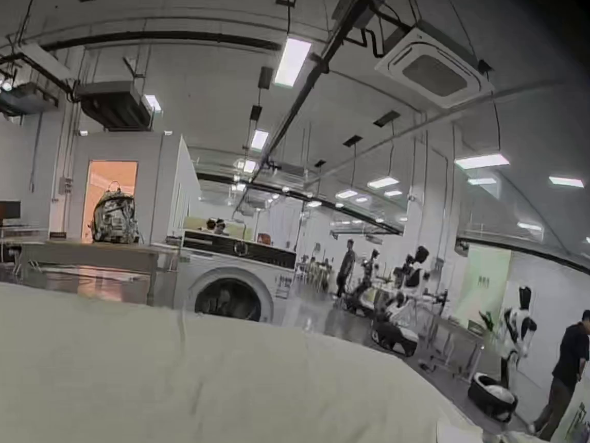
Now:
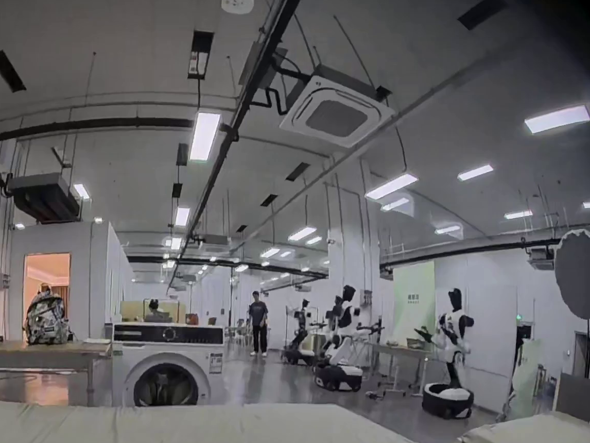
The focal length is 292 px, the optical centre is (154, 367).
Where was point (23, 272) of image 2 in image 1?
[86, 177]
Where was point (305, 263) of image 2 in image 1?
[380, 214]
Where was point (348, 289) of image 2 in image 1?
[422, 250]
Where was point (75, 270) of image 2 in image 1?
[142, 180]
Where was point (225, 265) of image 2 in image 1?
[297, 197]
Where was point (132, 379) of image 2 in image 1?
[196, 288]
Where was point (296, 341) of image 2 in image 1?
[358, 290]
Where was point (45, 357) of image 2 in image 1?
[109, 255]
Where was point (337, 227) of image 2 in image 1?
[421, 185]
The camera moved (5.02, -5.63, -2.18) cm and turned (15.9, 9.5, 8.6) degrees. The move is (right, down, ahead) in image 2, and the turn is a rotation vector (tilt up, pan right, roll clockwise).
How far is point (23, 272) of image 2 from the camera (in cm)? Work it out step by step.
In image 1: (86, 177)
Lens distortion: too large to triangulate
Depth by eye ≈ 612.4 cm
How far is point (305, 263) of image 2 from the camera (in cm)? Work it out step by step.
In image 1: (380, 214)
Lens distortion: too large to triangulate
Depth by eye ≈ 737.6 cm
